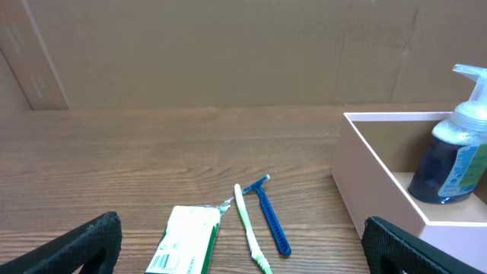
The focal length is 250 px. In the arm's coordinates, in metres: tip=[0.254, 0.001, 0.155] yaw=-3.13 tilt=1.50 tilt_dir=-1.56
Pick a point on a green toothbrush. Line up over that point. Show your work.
Green toothbrush: at (257, 256)
Spot straight below the gripper: below the picture
Gap right in the picture: about 0.014 m
Gap up in the picture: about 0.094 m
Picture right, in the arm's axes = (cos(yaw), sin(yaw)) = (cos(-3.13), sin(-3.13)) = (-1.000, -0.012)
Picture up, in the arm's axes = (-sin(yaw), cos(yaw)) = (0.012, -1.000)
Move = gap right * picture right + gap up * picture up = 0.014 * (-1.000, -0.012) + 0.094 * (0.012, -1.000) = (-0.013, -0.094) m
Target = tip + move = (0.254, 0.001) + (-0.013, -0.094) = (0.241, -0.093) m
Length of the move = sqrt((-0.013)^2 + (-0.094)^2) = 0.095 m
Lined up before moving (within 0.02 m)? 0.095 >= 0.02, so no
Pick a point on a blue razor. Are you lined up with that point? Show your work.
Blue razor: at (256, 186)
Spot straight below the gripper: below the picture
Gap right in the picture: about 0.017 m
Gap up in the picture: about 0.203 m
Picture right, in the arm's axes = (cos(yaw), sin(yaw)) = (cos(-3.13), sin(-3.13)) = (-1.000, -0.012)
Picture up, in the arm's axes = (-sin(yaw), cos(yaw)) = (0.012, -1.000)
Move = gap right * picture right + gap up * picture up = 0.017 * (-1.000, -0.012) + 0.203 * (0.012, -1.000) = (-0.015, -0.203) m
Target = tip + move = (0.254, 0.001) + (-0.015, -0.203) = (0.239, -0.202) m
Length of the move = sqrt((-0.015)^2 + (-0.203)^2) = 0.204 m
Lined up (within 0.02 m)? 0.204 >= 0.02, so no
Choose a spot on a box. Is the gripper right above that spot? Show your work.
Box: at (384, 138)
Spot straight below the gripper: below the picture
Gap right in the picture: about 0.198 m
Gap up in the picture: about 0.234 m
Picture right, in the arm's axes = (cos(yaw), sin(yaw)) = (cos(-3.13), sin(-3.13)) = (-1.000, -0.012)
Picture up, in the arm's axes = (-sin(yaw), cos(yaw)) = (0.012, -1.000)
Move = gap right * picture right + gap up * picture up = 0.198 * (-1.000, -0.012) + 0.234 * (0.012, -1.000) = (-0.195, -0.236) m
Target = tip + move = (0.254, 0.001) + (-0.195, -0.236) = (0.059, -0.235) m
Length of the move = sqrt((-0.195)^2 + (-0.236)^2) = 0.306 m
Lined up (within 0.02 m)? 0.306 >= 0.02, so no
